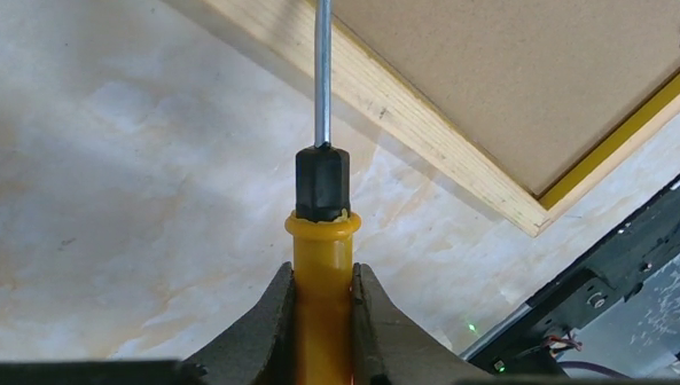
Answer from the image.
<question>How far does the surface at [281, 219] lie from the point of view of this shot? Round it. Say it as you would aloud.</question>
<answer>Twenty centimetres</answer>
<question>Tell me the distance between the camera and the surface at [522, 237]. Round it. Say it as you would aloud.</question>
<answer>Thirty centimetres</answer>
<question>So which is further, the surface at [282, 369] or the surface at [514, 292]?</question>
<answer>The surface at [514, 292]</answer>
